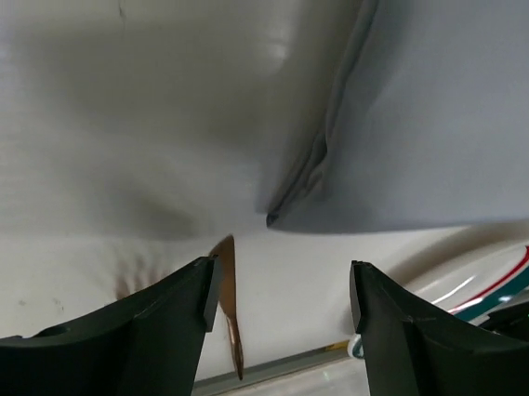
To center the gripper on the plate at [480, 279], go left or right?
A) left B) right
B
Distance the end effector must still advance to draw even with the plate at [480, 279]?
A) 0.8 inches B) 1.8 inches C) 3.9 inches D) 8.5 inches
C
